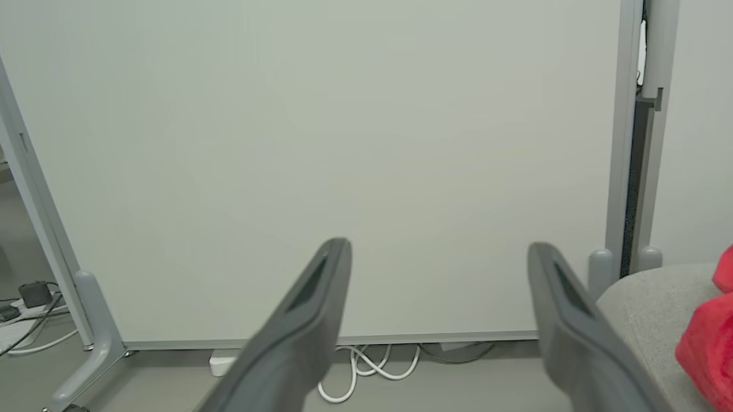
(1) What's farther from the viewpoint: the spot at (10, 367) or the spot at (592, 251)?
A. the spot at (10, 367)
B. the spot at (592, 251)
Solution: A.
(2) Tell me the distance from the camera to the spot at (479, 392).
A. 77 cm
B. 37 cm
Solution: A.
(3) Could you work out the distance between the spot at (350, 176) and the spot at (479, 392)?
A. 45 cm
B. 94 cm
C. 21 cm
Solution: A.
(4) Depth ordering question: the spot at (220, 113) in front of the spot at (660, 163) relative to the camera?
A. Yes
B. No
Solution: B.
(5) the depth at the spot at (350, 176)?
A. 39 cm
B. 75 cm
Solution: B.
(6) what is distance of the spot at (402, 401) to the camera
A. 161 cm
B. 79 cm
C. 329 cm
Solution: B.
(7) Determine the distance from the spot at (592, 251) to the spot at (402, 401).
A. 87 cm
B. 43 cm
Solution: B.
